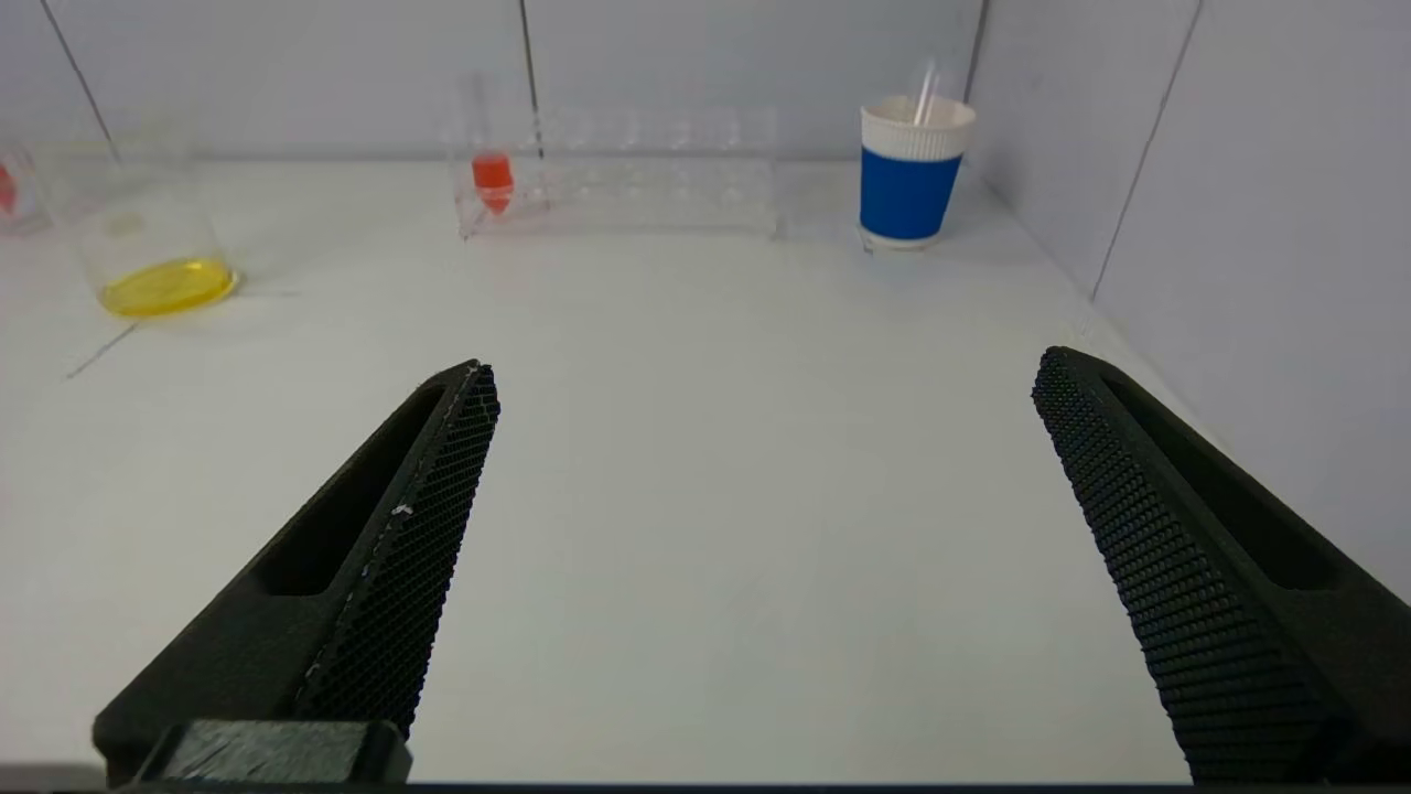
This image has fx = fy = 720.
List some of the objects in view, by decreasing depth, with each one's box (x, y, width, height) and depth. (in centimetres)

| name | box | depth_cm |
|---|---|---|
| clear plastic straw | [908, 57, 41, 69] | 65.4 |
| blue paper cup | [860, 96, 116, 153] | 47.8 |
| clear beaker | [32, 122, 205, 194] | 40.4 |

